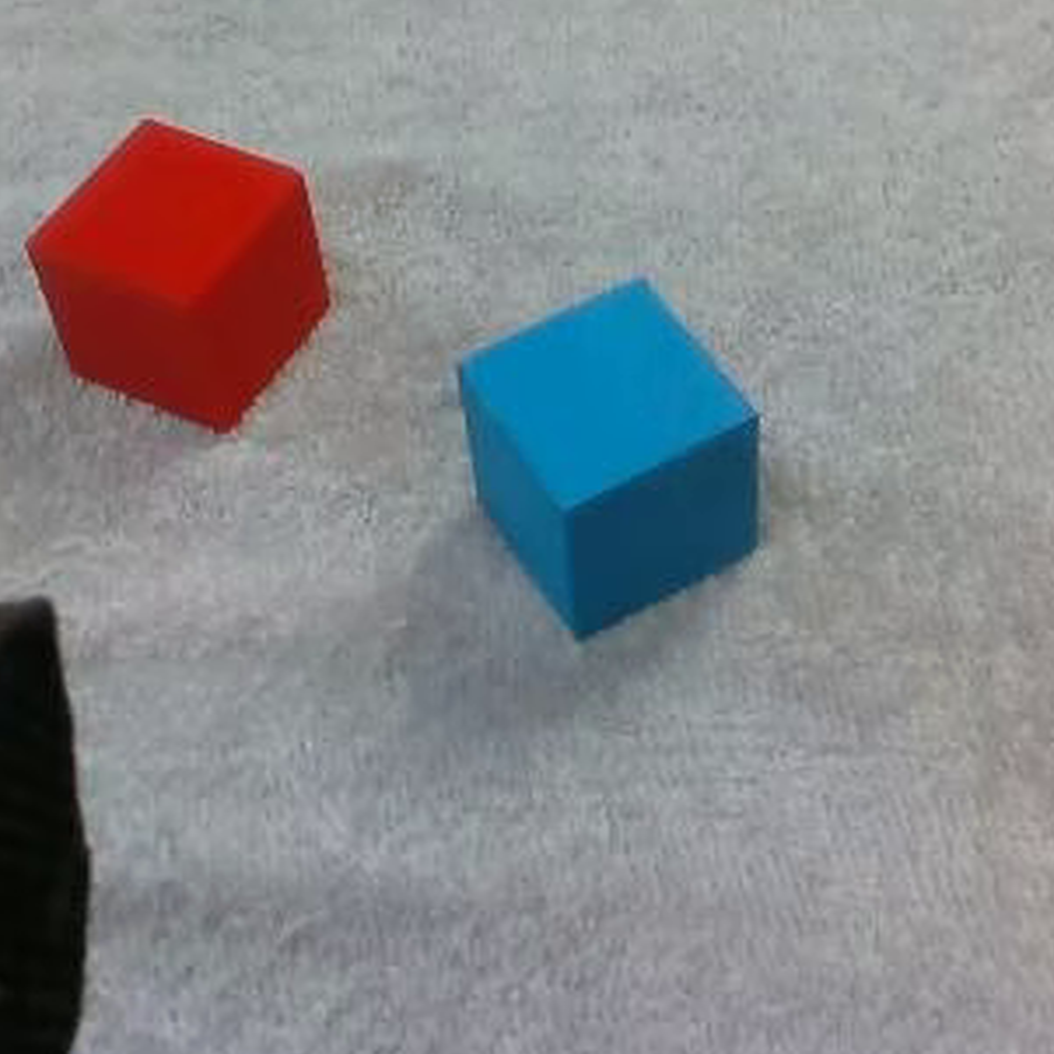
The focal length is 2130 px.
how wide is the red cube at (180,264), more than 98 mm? Nope.
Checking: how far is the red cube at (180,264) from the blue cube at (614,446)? Roughly 95 mm in a straight line.
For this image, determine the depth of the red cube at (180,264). It's about 394 mm away.
